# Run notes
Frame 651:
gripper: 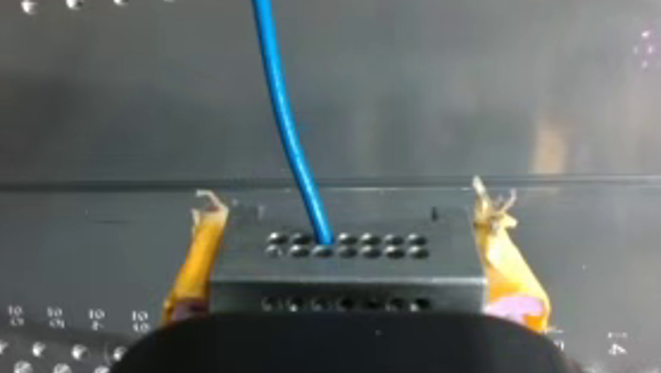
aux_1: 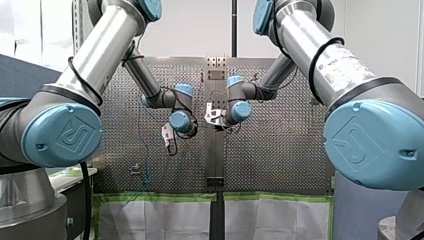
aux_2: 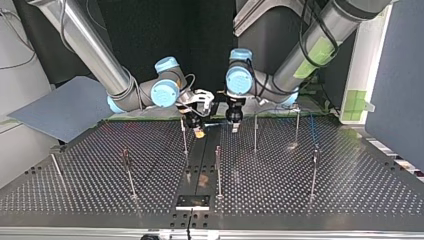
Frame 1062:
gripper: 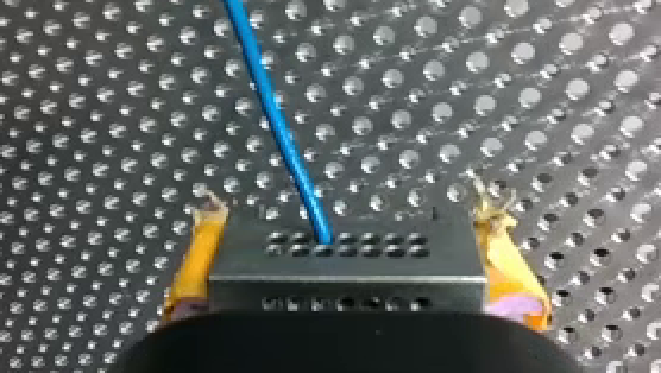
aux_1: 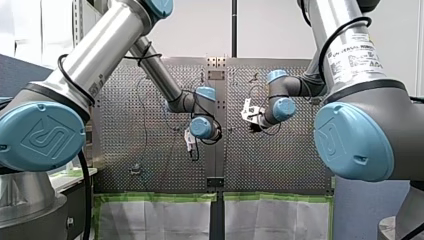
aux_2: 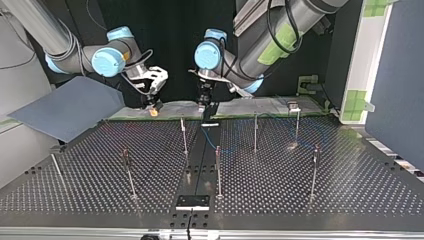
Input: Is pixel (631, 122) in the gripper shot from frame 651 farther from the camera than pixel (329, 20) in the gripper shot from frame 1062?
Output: No
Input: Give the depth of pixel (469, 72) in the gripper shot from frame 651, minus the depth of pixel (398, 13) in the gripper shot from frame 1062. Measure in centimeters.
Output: -9.3
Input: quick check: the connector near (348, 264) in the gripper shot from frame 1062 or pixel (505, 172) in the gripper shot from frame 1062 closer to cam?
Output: connector near (348, 264) in the gripper shot from frame 1062
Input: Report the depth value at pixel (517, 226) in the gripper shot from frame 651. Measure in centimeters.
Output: 23.8
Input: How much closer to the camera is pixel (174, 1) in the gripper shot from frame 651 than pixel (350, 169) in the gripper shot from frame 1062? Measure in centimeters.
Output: 9.7
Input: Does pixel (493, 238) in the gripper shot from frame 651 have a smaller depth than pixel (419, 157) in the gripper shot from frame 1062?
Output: Yes
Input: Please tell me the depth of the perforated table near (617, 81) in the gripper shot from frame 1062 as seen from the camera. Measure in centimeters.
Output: 30.2
